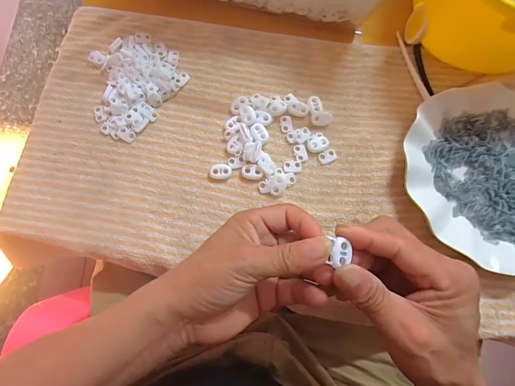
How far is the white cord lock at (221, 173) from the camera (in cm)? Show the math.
Edge pixels: (208, 172), (232, 172)
True size ~ 2.4 cm
Apparent size = 232 - 208 = 24 px
Focal length ~ 320 px
Distance = focal length * true size / apparent size = 320 * 2.4 / 24 = 32.0 cm
